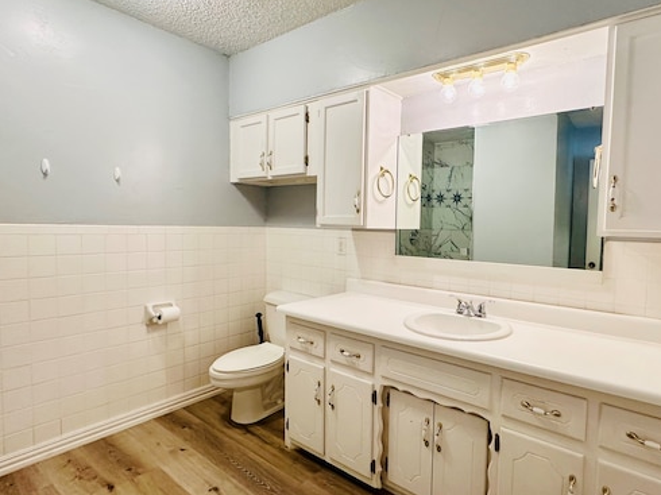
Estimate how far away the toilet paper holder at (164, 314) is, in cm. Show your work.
Opposite edges: (145, 315), (180, 311)
Physical size ≈ 23.4 cm
Size in the image = √((180 - 145)² + (315 - 311)²) = 35 px
Focal length ≈ 350 px
Depth = focal length × physical size / size in the image = 350 × 23.4 / 35 = 234.0 cm
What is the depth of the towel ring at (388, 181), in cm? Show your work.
Opposite edges: (384, 167), (382, 200)
Physical size ≈ 19.7 cm
Size in the image = √((384 - 382)² + (200 - 167)²) = 33 px
Depth = focal length × physical size / size in the image = 350 × 19.7 / 33 = 208.9 cm
